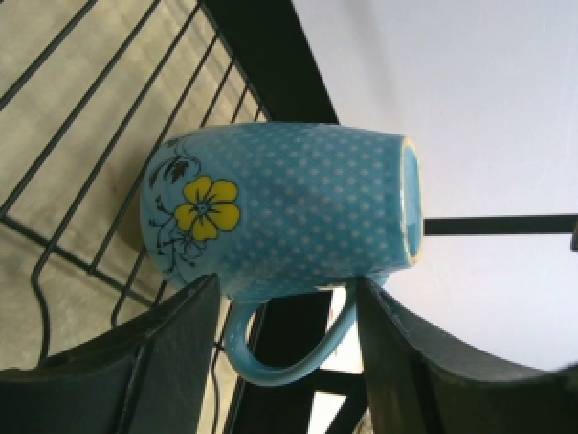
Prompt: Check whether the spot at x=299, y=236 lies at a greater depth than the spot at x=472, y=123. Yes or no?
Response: No.

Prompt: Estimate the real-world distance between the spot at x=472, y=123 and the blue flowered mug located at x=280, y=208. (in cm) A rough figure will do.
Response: 29 centimeters.

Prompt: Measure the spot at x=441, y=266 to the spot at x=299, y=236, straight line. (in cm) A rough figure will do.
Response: 47 centimeters.

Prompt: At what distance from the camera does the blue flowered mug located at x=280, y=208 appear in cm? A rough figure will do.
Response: 14 centimeters.

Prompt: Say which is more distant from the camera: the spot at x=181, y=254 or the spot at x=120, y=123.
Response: The spot at x=120, y=123.

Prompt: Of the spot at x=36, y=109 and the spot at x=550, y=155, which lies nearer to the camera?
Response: The spot at x=36, y=109.

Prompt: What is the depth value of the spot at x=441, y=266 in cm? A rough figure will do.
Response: 55 centimeters.

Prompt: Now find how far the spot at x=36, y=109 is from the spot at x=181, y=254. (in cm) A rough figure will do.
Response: 8 centimeters.

